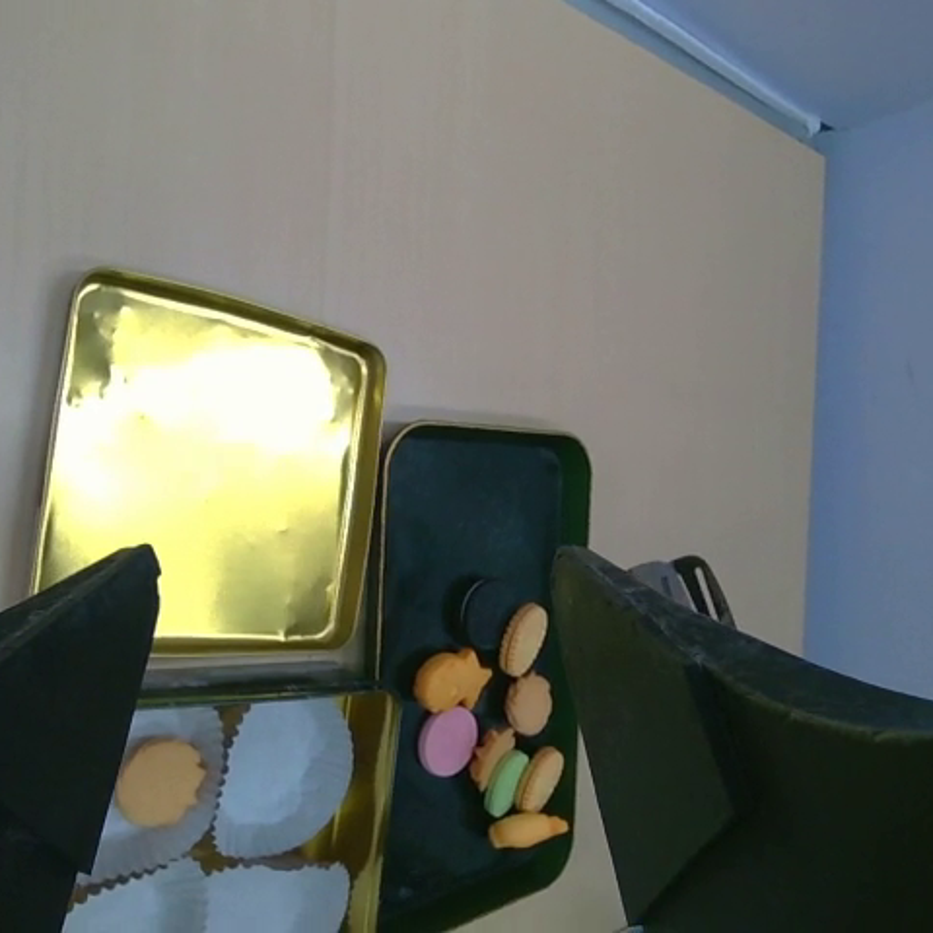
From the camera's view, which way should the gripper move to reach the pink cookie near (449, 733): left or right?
right
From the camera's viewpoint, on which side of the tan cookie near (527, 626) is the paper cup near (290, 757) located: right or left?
left
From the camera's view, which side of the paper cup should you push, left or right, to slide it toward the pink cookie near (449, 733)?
left
